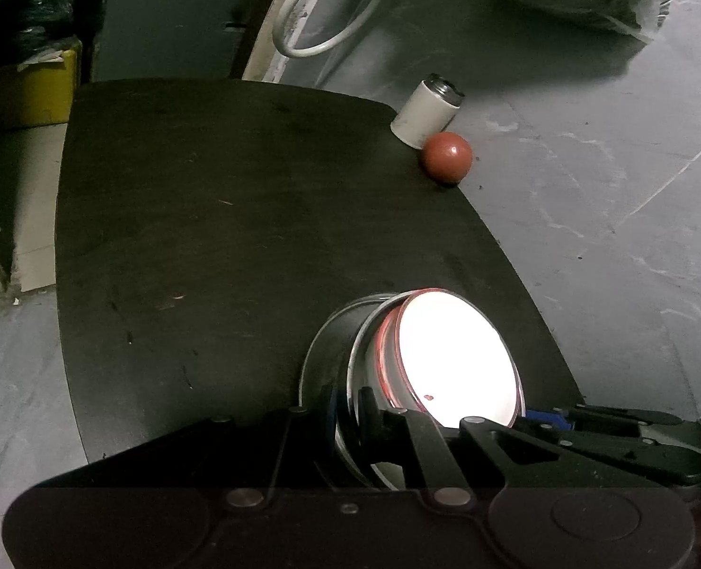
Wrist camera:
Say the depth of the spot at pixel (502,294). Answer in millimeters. ~396 millimeters
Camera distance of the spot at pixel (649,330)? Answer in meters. ~0.303 meters
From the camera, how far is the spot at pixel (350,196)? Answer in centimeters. ~35.7 centimeters
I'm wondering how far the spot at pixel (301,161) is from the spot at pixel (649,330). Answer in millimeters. ~443 millimeters
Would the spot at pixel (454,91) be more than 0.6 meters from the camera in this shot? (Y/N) N
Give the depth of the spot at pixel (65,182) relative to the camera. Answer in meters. ~0.212 meters
